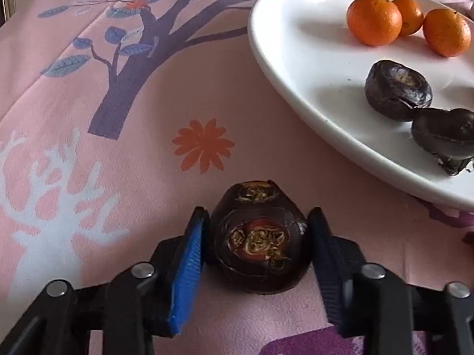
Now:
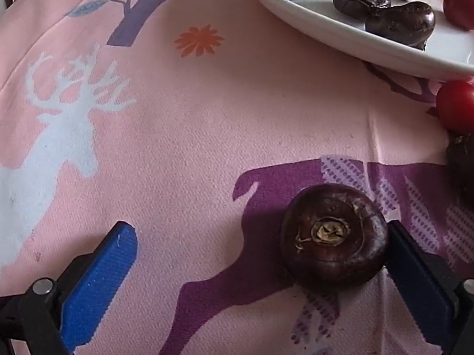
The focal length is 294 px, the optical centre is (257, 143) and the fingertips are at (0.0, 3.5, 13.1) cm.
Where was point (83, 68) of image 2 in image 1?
[60, 166]
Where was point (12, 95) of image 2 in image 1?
out of view
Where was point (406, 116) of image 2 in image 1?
[442, 249]
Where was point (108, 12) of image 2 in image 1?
[90, 76]
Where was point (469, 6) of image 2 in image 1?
out of view
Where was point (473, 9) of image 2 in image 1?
out of view
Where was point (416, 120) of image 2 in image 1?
[452, 253]
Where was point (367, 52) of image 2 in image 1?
[414, 189]
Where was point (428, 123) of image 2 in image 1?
[463, 254]
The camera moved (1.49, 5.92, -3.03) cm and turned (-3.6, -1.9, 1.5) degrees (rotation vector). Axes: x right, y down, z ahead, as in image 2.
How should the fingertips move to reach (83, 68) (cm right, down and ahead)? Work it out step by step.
In image 1: (60, 166)
Lens distortion: too large to triangulate
Depth by eye ≈ 17.3 cm
Right of the camera ≈ -12.0 cm
Down from the camera ≈ -5.2 cm
From the fingertips = (right, down, depth) - fingertips = (-12.0, -5.2, 17.3) - (0.0, 3.5, 13.1) = (-12.0, -8.7, 4.2) cm
Between the fingers? no
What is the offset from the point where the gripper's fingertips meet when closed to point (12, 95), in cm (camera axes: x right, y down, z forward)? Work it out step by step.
In image 1: out of view, so can't triangulate
Depth by eye ≈ 15.4 cm
Right of the camera ≈ -17.5 cm
Down from the camera ≈ -3.5 cm
From the fingertips = (right, down, depth) - fingertips = (-17.5, -3.5, 15.4) - (0.0, 3.5, 13.1) = (-17.5, -7.0, 2.3) cm
Between the fingers? no
